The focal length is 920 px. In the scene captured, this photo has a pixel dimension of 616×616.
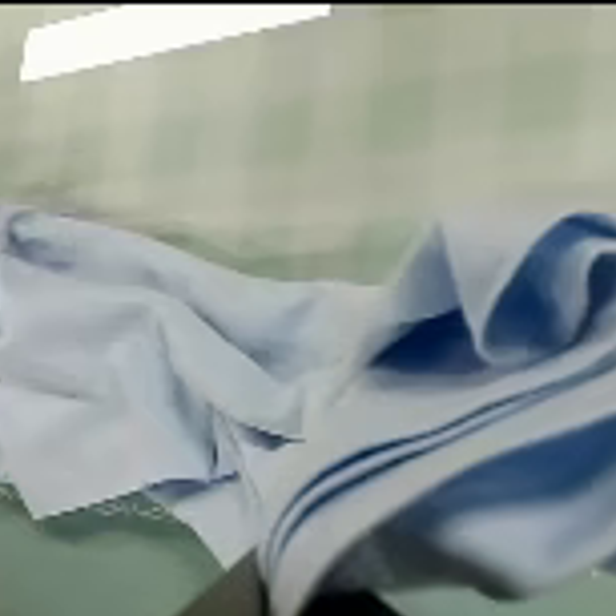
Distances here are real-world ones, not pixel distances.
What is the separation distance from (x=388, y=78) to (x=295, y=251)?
10.9 cm

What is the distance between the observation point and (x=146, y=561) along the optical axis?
53.6 centimetres

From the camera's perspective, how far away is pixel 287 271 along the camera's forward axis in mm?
537

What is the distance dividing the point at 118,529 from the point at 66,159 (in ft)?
0.87

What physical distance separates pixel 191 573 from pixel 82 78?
1.171 ft

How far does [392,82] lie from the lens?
1.738 feet

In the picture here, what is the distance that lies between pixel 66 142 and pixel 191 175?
0.12m

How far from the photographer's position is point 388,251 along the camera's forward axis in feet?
1.67

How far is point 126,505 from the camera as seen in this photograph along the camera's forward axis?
1.808ft

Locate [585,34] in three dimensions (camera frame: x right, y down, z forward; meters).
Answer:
(0.137, -0.135, 0.479)

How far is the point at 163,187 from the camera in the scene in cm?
60.3

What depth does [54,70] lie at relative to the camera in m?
0.68

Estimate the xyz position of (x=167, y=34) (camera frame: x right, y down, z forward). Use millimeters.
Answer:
(-94, -182, 632)

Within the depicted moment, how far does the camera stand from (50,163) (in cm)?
65.9

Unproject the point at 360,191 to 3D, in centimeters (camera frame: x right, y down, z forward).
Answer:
(2.9, -6.5, 52.6)

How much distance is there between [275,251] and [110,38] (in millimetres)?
224

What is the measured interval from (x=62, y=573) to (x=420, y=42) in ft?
1.25

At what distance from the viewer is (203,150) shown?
59.2 centimetres
